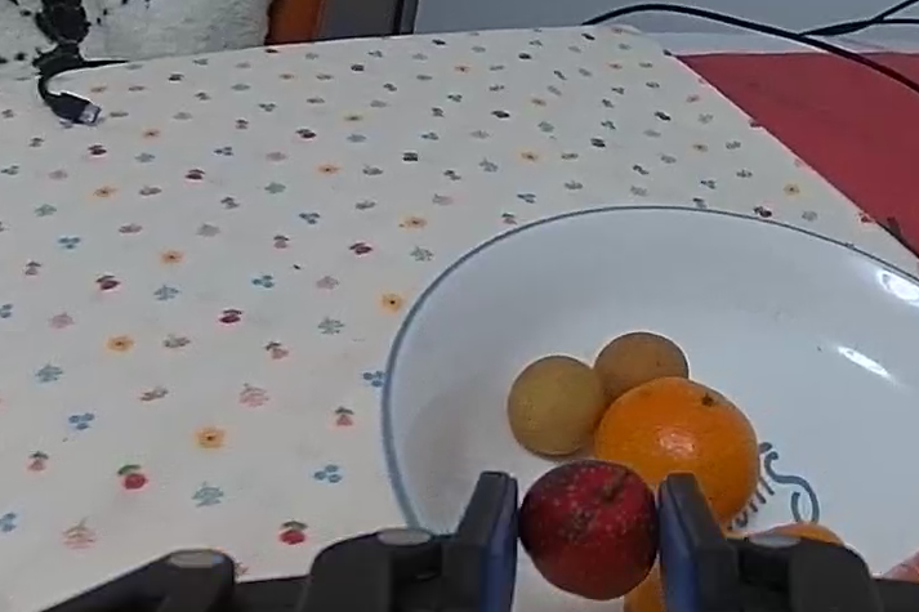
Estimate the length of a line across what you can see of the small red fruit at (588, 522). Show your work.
Actual size ≈ 2.2 cm
Edge pixels: (588, 459), (588, 599)
Apparent size = 599 - 459 = 140 px
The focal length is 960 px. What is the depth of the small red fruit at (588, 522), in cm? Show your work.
Distance from the camera = focal length × actual size / apparent size = 960 × 2.2 / 140 = 15.1 cm
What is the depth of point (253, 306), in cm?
29.6
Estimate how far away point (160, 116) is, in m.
0.378
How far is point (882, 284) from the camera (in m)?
0.319
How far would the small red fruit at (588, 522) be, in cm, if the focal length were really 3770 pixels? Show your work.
Distance from the camera = focal length × actual size / apparent size = 3770 × 2.2 / 140 = 59.2 cm
